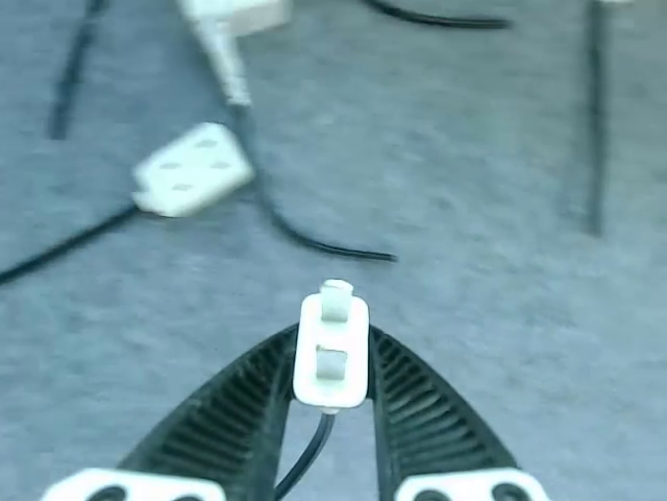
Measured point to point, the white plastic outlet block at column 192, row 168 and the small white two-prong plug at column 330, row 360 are 15.6 cm apart.
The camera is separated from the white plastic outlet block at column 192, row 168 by 23.2 cm.
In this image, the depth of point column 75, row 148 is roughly 24.7 cm.
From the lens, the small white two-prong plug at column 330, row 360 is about 11.0 cm away.
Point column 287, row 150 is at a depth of 25.7 cm.
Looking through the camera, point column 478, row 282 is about 26.3 cm away.
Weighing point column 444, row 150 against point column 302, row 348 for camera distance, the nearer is point column 302, row 348.
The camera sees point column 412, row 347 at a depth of 25.9 cm.
